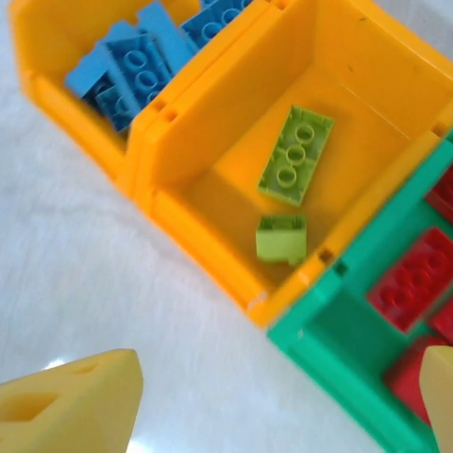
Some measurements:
**Question:** Compared with the spot now at the image centre, does the outer orange bin at x=35, y=52 slip out of the picture later or earlier when the camera turns right?
**Answer:** earlier

**Question:** Suppose two copies of the outer orange bin at x=35, y=52 slid sideways at the same speed in opposite directions. Which way, left or right, is the one that exits the photo first going?
**Answer:** left

